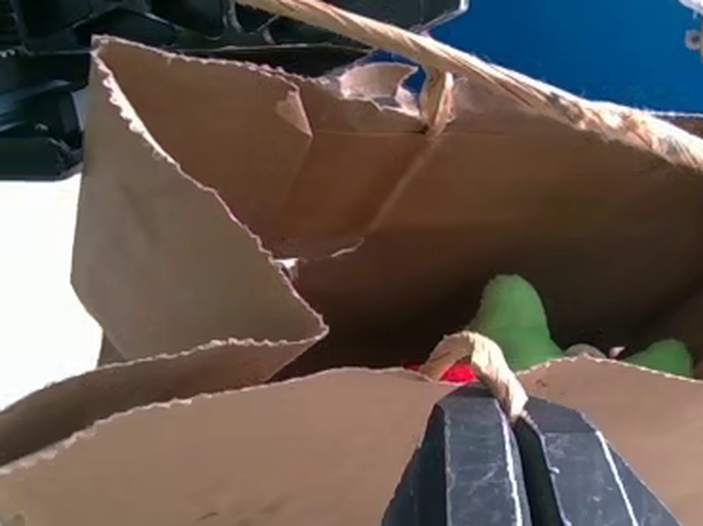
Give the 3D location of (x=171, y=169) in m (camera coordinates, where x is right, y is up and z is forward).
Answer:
(-0.025, 0.013, 0.111)

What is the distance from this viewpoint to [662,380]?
0.117m

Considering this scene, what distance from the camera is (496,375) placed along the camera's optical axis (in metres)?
0.089

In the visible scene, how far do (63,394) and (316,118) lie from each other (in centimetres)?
8.0

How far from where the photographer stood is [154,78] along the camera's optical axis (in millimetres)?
136

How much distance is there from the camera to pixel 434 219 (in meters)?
0.176

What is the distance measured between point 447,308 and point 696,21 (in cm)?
21.4

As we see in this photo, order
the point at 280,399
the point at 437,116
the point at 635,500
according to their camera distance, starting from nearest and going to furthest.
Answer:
1. the point at 635,500
2. the point at 280,399
3. the point at 437,116

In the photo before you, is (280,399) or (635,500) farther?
(280,399)

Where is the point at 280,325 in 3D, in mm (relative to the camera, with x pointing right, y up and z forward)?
(-10, -9, 110)

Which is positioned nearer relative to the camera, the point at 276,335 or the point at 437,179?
the point at 276,335

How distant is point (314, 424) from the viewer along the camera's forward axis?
0.110 meters

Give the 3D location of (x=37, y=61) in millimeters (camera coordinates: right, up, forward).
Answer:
(-61, 39, 158)

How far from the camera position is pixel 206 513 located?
13.1 cm

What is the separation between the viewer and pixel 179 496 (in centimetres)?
12.2

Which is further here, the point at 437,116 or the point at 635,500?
the point at 437,116

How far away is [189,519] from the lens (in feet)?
0.431

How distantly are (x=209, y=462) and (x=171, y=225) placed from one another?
3.6cm

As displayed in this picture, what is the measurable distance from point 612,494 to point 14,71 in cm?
13.6

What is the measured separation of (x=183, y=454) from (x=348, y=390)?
2.6cm

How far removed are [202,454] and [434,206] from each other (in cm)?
8.7

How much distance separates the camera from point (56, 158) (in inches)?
6.39

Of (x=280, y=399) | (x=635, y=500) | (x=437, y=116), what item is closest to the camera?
(x=635, y=500)
